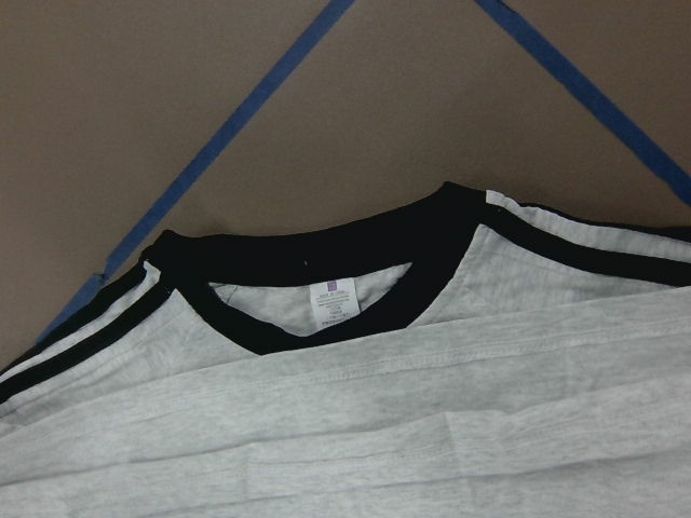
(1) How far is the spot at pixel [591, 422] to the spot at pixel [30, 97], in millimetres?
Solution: 372 mm
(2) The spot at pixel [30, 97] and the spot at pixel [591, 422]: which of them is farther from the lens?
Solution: the spot at pixel [30, 97]
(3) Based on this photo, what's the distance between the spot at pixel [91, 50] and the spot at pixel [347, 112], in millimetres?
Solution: 163 mm
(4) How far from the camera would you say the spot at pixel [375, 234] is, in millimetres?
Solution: 268 mm
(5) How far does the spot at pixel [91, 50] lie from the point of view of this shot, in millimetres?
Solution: 298 mm
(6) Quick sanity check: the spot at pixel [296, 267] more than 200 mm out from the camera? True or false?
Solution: true
